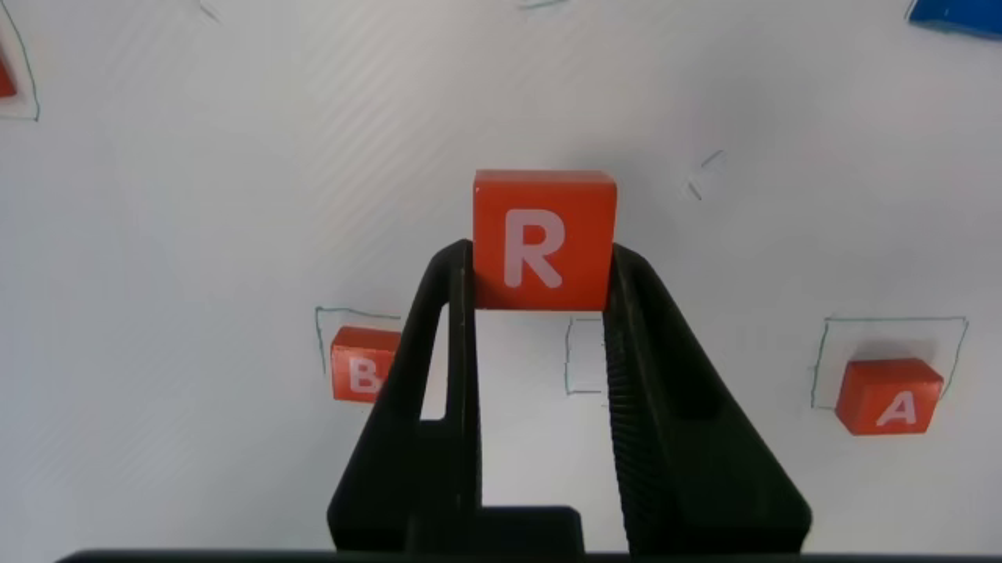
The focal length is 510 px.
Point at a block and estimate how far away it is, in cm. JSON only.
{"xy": [544, 210], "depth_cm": 10.3}
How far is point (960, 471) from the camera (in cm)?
24.0
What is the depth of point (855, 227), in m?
0.191
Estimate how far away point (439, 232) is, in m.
0.200
